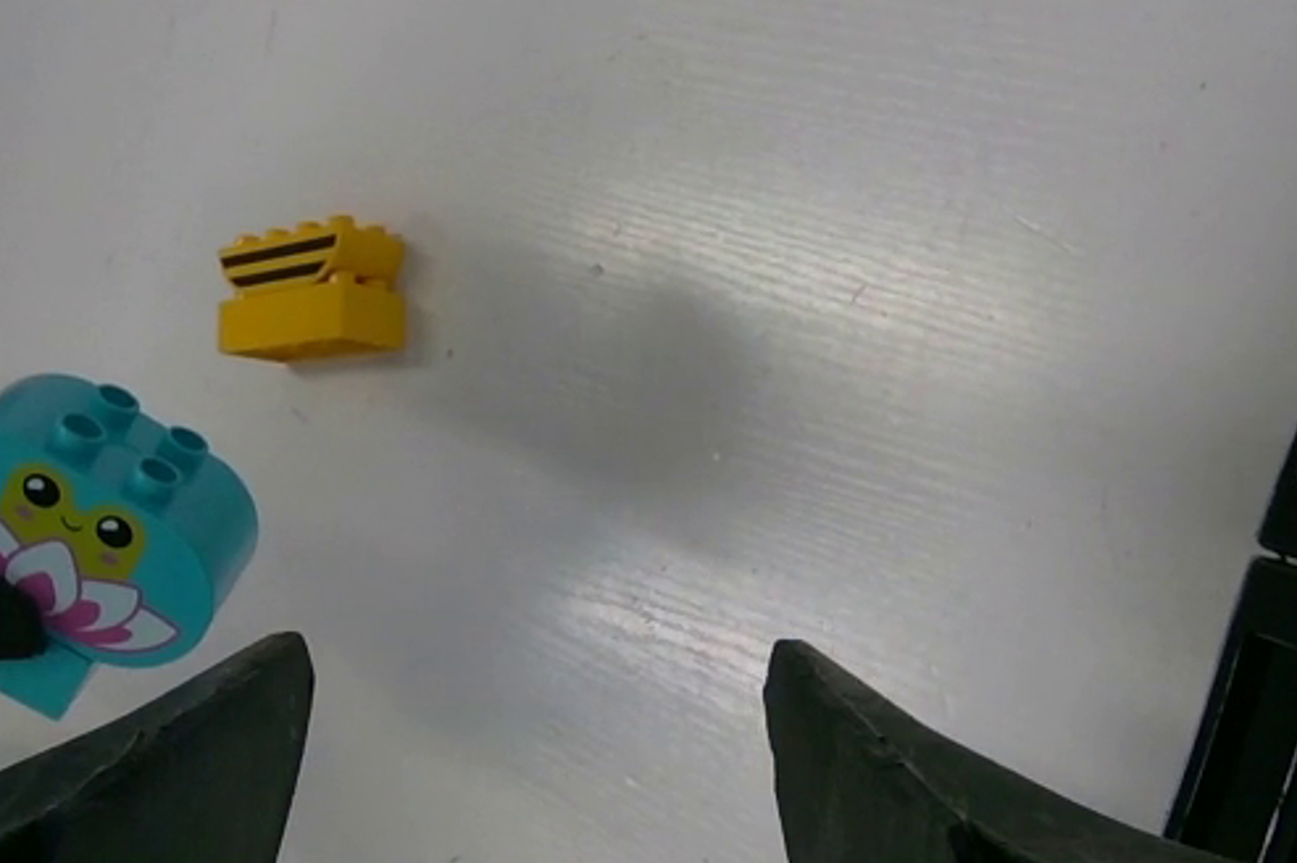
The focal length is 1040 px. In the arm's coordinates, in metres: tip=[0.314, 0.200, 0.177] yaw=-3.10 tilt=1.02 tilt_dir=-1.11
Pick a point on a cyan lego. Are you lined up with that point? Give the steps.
Cyan lego: at (109, 511)
Spot straight below the gripper: (885, 605)
Offset right in the picture ≈ -0.093 m
Offset up in the picture ≈ 0.023 m
Picture right, in the arm's axes = (cos(yaw), sin(yaw)) = (cos(-3.10), sin(-3.10)) = (-0.999, -0.042)
Picture up, in the arm's axes = (-sin(yaw), cos(yaw)) = (0.042, -0.999)
Move = offset right × picture right + offset up × picture up = -0.093 × (-0.999, -0.042) + 0.023 × (0.042, -0.999) = (0.094, -0.019) m
New position = tip + move = (0.314, 0.200) + (0.094, -0.019) = (0.408, 0.181) m
Length of the move = √(0.094² + (-0.019)²) = 0.096 m
Lined up (within 0.02 m)? 0.096 ≥ 0.02, so no
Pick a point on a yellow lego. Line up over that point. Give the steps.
Yellow lego: at (314, 285)
Spot straight below the gripper: (885, 605)
Offset right in the picture ≈ -0.181 m
Offset up in the picture ≈ 0.106 m
Picture right, in the arm's axes = (cos(yaw), sin(yaw)) = (cos(-3.10), sin(-3.10)) = (-0.999, -0.042)
Picture up, in the arm's axes = (-sin(yaw), cos(yaw)) = (0.042, -0.999)
Move = offset right × picture right + offset up × picture up = -0.181 × (-0.999, -0.042) + 0.106 × (0.042, -0.999) = (0.185, -0.098) m
New position = tip + move = (0.314, 0.200) + (0.185, -0.098) = (0.499, 0.102) m
Length of the move = √(0.185² + (-0.098)²) = 0.209 m
Lined up to begin with (within 0.02 m)? 0.209 ≥ 0.02, so no
